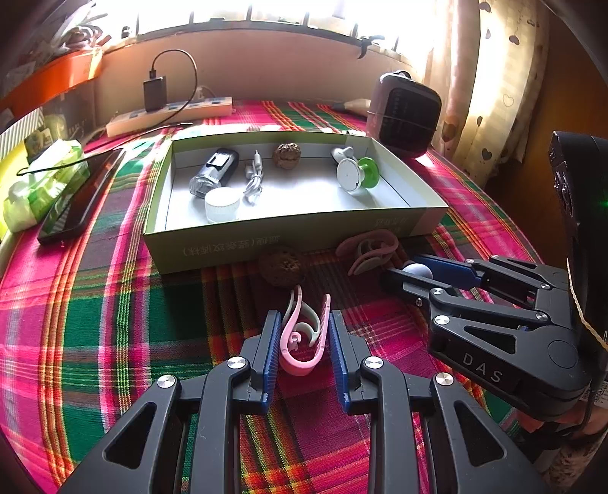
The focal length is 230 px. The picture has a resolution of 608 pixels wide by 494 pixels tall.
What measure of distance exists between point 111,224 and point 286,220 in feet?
0.524

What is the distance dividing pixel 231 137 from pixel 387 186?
179 mm

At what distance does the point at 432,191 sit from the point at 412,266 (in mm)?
103

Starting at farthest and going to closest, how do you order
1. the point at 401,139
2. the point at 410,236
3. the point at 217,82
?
1. the point at 217,82
2. the point at 401,139
3. the point at 410,236

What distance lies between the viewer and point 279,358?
0.103m

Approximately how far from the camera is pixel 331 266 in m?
0.161

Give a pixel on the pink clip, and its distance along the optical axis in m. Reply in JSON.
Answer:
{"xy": [304, 334], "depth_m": 0.116}

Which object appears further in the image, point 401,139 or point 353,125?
point 353,125

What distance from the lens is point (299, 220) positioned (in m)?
0.137

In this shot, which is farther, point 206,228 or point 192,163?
point 192,163

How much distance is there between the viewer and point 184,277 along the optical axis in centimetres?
13.6

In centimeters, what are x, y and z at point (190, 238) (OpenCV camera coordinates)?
(-6.3, -1.1, 11.8)

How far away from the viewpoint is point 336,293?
148 millimetres

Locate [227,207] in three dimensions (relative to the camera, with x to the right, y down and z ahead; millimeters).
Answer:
(-53, -36, 156)

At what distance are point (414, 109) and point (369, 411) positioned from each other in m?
0.367

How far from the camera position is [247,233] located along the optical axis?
0.131 m

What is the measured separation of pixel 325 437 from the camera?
0.298ft

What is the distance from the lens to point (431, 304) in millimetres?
108
